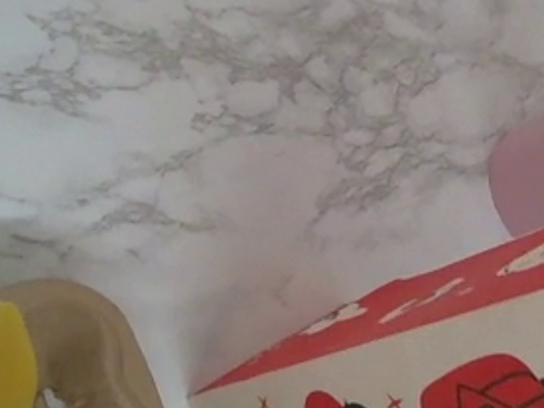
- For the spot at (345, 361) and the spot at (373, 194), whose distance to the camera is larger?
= spot at (373, 194)
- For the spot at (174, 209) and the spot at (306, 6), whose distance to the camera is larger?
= spot at (306, 6)
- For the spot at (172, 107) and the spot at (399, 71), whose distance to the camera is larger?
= spot at (399, 71)
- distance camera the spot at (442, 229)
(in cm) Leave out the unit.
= 51.3
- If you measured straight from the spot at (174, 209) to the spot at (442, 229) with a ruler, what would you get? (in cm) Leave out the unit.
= 18.5
